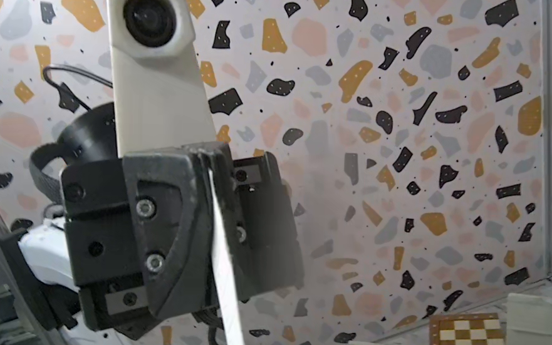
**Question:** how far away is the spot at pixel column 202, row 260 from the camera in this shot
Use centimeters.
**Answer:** Approximately 14.1cm.

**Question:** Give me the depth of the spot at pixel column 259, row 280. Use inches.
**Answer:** 7.3in, roughly.

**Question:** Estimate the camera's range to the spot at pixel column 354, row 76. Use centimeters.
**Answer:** 76.8cm from the camera.

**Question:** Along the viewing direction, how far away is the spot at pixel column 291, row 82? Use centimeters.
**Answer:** Its depth is about 76.2cm.

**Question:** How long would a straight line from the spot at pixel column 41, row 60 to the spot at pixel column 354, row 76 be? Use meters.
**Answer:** It comes to 0.505m.

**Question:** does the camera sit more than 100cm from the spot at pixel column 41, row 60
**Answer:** No.

